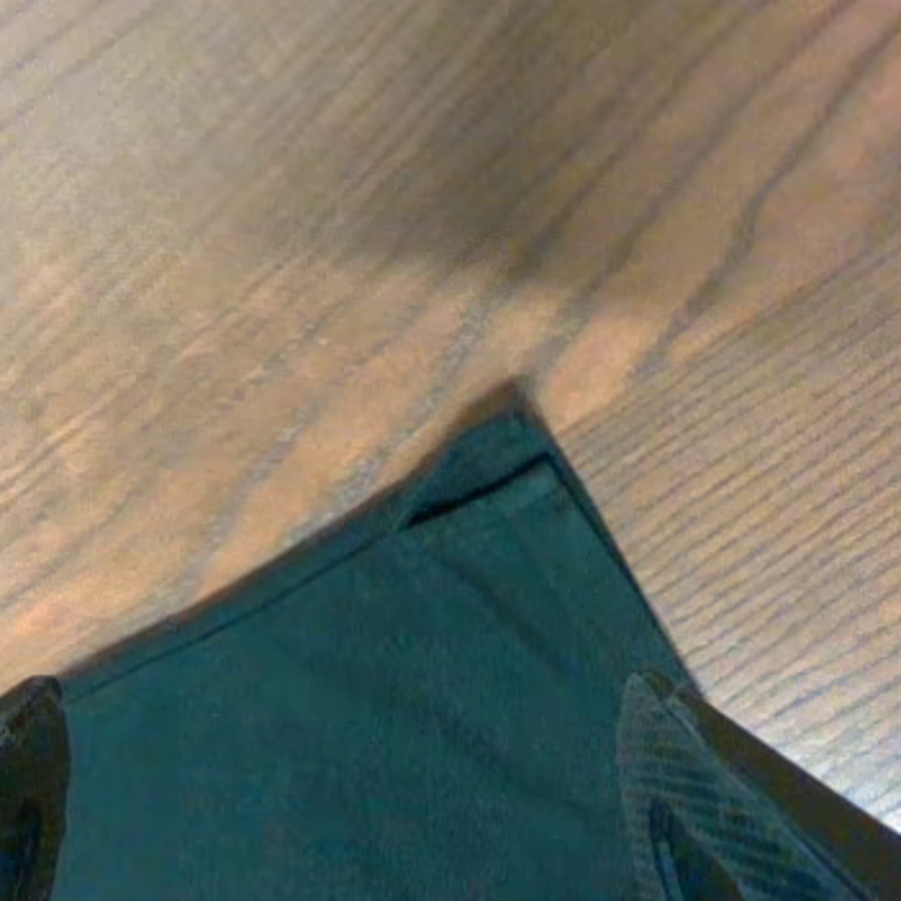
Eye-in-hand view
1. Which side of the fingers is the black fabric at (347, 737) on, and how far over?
right: 3 mm
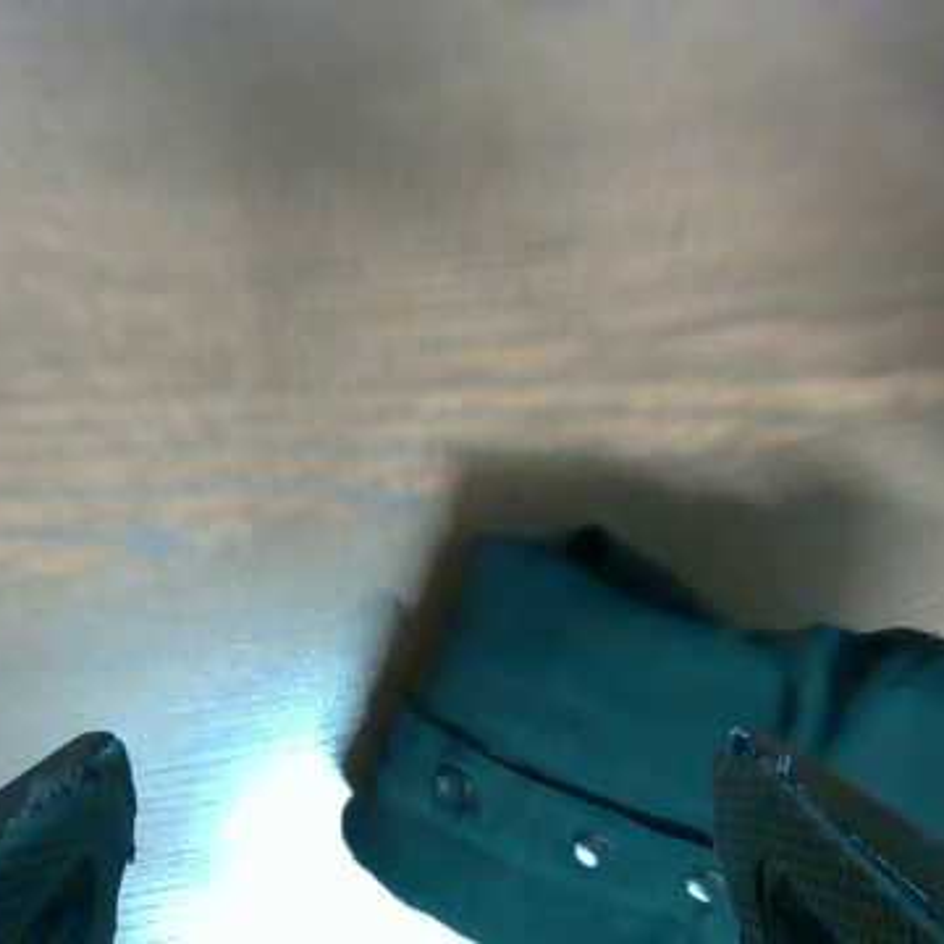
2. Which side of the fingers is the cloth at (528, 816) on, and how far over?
right: 33 mm
